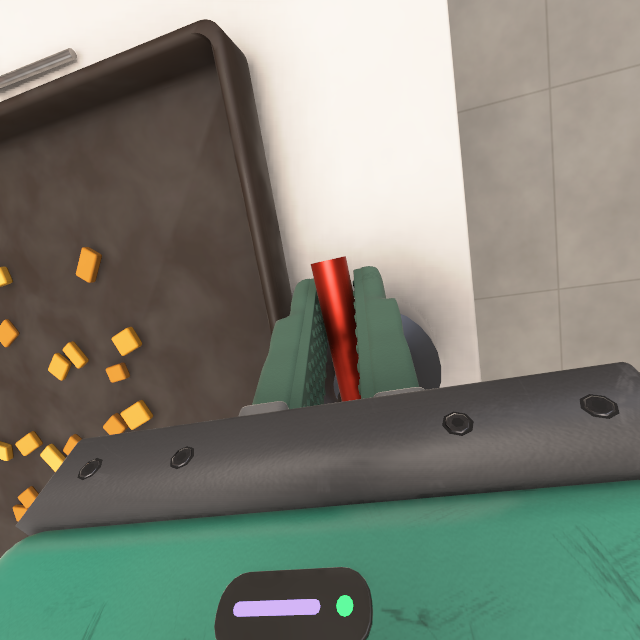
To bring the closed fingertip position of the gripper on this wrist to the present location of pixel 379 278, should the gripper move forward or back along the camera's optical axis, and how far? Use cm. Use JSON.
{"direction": "back", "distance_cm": 1.8}

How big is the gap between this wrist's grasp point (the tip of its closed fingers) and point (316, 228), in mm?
81

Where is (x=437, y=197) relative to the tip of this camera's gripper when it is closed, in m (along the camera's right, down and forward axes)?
(0.058, -0.058, 0.045)

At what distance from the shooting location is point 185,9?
8.17 inches

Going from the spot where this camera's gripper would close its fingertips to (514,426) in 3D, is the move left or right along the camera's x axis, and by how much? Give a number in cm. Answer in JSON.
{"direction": "right", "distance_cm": 2.1}

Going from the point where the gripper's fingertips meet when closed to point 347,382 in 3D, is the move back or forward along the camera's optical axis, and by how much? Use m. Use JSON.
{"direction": "back", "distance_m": 0.018}

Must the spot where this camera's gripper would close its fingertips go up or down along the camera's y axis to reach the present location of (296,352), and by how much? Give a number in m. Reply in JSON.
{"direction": "down", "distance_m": 0.022}

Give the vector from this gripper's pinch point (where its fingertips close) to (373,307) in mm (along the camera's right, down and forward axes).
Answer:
(9, 8, -37)

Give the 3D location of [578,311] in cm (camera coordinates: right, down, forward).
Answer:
(63.2, -2.1, 84.7)

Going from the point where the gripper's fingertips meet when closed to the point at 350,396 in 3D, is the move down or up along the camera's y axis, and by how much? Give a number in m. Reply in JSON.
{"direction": "down", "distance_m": 0.042}

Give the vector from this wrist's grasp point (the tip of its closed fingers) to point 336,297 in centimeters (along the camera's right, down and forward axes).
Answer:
(-0.3, 0.4, -2.5)

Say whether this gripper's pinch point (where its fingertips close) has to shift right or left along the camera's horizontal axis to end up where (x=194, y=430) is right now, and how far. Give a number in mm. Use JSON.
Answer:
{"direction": "left", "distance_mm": 35}

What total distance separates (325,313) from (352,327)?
0.038 feet

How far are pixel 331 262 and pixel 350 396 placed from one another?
52mm

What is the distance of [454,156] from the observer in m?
0.19

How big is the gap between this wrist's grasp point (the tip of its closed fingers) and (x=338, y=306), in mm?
25

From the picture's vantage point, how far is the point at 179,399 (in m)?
0.27

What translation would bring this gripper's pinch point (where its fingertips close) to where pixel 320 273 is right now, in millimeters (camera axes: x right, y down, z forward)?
(-9, -5, -25)

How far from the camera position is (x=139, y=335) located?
264 millimetres
